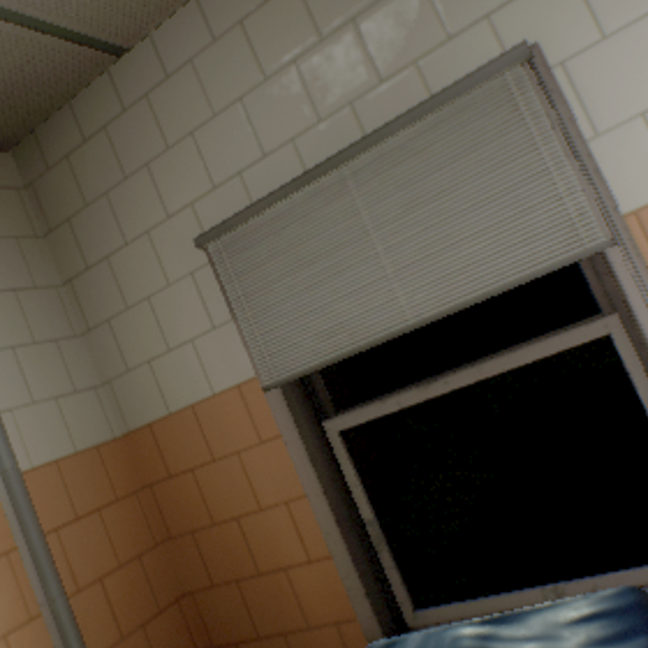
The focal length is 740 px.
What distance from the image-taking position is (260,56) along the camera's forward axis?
110 inches

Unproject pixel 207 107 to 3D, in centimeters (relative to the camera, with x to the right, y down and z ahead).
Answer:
(-48, -85, 290)

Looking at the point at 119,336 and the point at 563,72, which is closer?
the point at 563,72

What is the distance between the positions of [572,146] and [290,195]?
2.99 feet

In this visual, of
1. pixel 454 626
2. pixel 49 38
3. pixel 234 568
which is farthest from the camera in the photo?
pixel 234 568

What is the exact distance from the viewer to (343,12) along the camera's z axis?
104 inches

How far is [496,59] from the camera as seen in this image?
237 centimetres

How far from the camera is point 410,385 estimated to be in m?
2.86

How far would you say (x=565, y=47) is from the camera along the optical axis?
2.40 m

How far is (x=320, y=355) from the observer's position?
2.73m

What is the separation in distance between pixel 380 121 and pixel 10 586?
81.9 inches

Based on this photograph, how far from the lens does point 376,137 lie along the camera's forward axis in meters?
2.54

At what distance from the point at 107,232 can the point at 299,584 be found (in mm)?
1686

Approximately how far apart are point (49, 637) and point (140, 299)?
139 cm

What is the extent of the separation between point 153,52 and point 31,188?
0.89 m

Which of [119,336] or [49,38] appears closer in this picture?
[49,38]

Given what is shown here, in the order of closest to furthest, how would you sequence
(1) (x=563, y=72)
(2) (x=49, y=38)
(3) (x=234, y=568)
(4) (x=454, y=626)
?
(4) (x=454, y=626) → (1) (x=563, y=72) → (2) (x=49, y=38) → (3) (x=234, y=568)

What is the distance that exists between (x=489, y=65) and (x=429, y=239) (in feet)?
1.81

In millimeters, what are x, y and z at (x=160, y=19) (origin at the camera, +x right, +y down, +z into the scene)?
(-663, -1199, 2879)

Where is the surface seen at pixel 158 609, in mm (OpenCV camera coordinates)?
(-714, 1208, 3024)

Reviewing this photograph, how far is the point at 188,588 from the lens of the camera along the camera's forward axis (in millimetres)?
3175

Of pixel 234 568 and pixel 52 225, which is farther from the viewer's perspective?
pixel 52 225

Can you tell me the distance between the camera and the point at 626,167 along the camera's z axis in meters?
2.37
